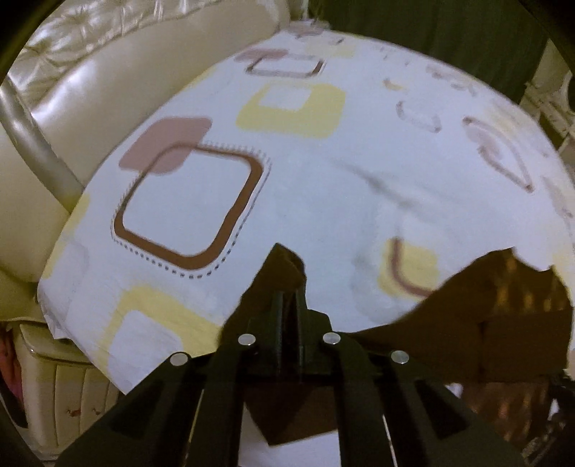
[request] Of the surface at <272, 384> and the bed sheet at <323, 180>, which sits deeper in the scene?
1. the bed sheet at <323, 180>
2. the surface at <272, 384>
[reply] 1.
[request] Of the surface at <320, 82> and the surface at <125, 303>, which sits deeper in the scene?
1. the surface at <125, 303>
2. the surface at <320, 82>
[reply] 2.
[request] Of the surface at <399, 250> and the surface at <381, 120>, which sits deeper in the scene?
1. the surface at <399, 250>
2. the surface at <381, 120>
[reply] 2.
